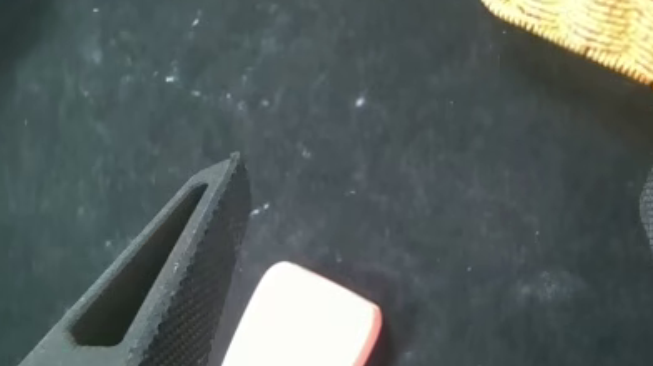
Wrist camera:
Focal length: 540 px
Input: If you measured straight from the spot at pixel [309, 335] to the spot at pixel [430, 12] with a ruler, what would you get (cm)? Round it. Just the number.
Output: 17
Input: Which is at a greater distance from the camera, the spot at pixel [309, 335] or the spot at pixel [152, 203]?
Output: spot at pixel [152, 203]
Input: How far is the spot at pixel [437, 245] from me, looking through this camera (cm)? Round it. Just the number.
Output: 23
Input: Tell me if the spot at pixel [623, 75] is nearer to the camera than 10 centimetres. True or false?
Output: False
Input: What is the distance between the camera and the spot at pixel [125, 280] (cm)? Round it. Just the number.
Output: 9
